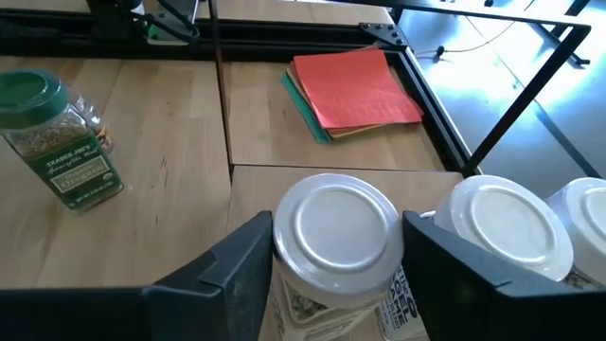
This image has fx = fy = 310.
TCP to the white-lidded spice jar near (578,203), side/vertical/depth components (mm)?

Right: 96 mm; up: 2 mm; forward: 13 mm

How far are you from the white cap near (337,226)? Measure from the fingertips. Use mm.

9 mm

